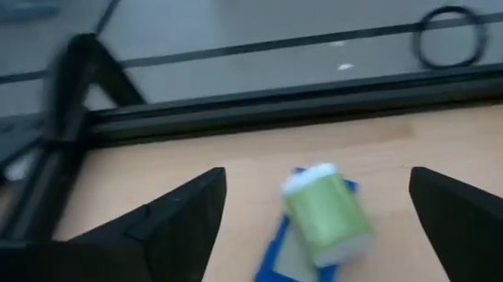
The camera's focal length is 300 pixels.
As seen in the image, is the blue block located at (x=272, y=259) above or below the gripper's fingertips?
Below.
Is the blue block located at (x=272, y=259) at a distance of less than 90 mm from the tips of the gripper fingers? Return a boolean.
True
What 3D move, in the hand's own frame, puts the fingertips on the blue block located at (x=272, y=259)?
1.8 cm left, 5.4 cm down and 1.5 cm forward.
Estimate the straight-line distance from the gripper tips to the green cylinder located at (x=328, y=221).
2.2 cm.
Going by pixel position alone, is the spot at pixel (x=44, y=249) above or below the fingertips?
Below.
